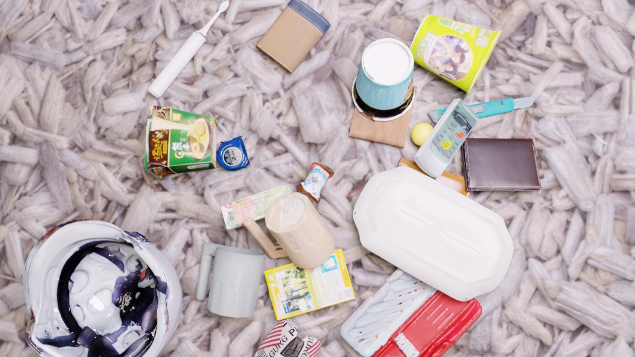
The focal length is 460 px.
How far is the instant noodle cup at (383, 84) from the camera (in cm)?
74.3
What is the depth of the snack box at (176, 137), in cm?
78.0
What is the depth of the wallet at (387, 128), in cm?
80.5
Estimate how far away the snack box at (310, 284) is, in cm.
77.9
